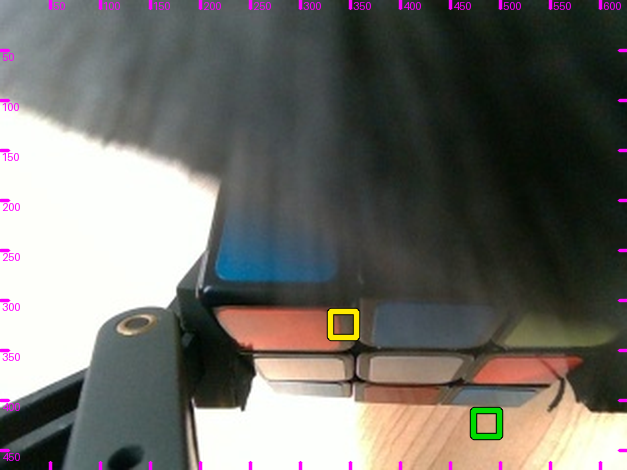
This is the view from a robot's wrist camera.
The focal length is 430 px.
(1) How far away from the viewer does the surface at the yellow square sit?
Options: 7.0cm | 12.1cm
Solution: 7.0cm
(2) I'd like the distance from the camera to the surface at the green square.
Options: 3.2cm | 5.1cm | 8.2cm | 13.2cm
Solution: 13.2cm
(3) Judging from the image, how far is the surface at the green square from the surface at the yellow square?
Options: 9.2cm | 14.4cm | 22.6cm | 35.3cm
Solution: 9.2cm
